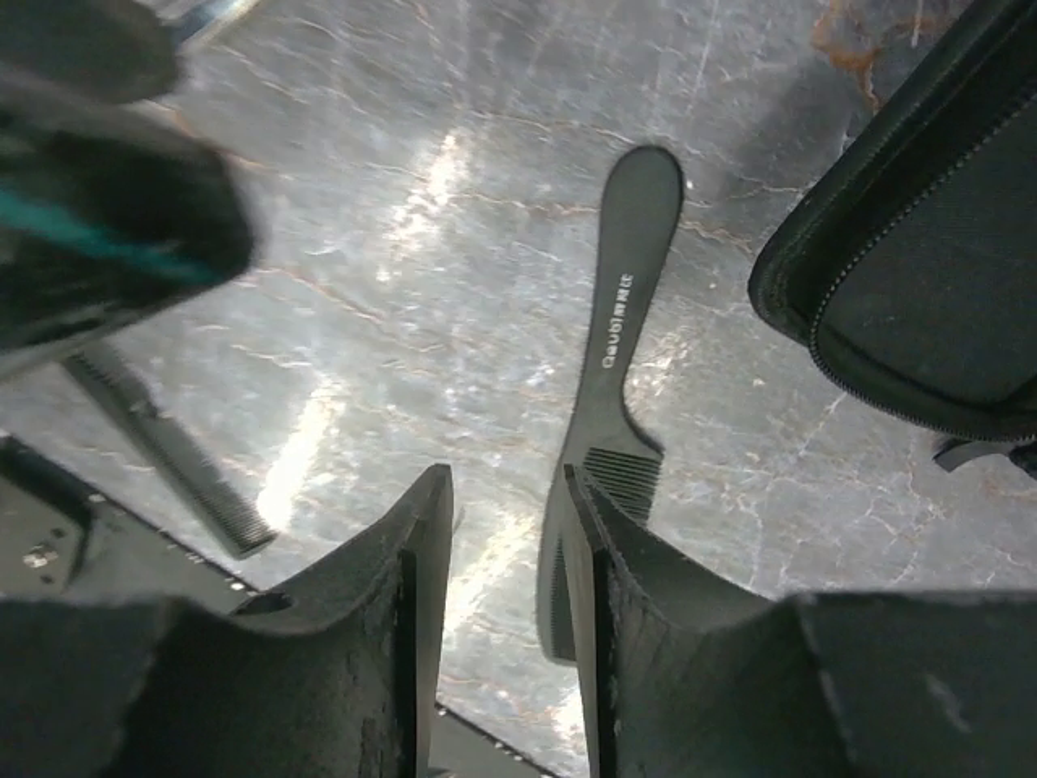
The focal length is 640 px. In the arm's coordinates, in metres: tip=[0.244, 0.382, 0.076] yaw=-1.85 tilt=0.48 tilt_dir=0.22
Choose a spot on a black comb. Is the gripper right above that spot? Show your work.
Black comb: at (642, 198)
Where the gripper would land: (555, 369)
Gap right in the image ≈ 0.024 m
Gap up in the image ≈ 0.055 m
Image right, in the arm's axes = (cos(yaw), sin(yaw)) = (cos(-1.85), sin(-1.85)) = (-0.276, -0.961)
Image up, in the arm's axes = (-sin(yaw), cos(yaw)) = (0.961, -0.276)
Move = gap right × image right + gap up × image up = 0.024 × (-0.276, -0.961) + 0.055 × (0.961, -0.276) = (0.046, -0.038) m
New position = tip + move = (0.244, 0.382) + (0.046, -0.038) = (0.290, 0.344) m
Distance to move = √(0.046² + (-0.038)²) = 0.060 m
Lined up (within 0.02 m)? 0.060 ≥ 0.02, so no
